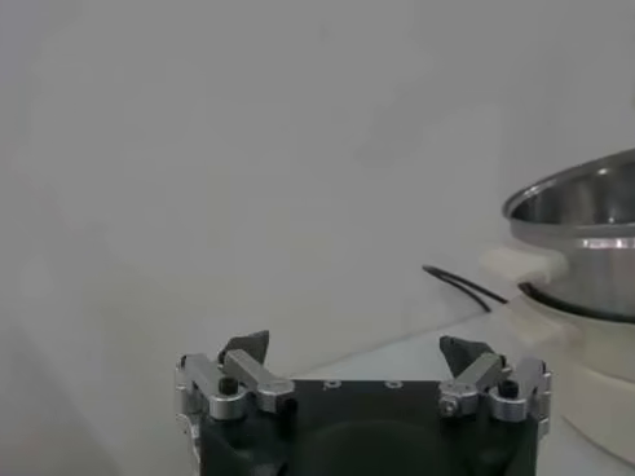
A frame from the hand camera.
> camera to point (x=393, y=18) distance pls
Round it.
Close to 60 cm.
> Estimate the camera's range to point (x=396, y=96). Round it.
62 cm, roughly.
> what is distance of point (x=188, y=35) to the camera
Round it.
58 cm or so.
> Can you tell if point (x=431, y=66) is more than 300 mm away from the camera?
yes
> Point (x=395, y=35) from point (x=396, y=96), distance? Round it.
Approximately 8 cm.
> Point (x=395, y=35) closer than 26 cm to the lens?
no
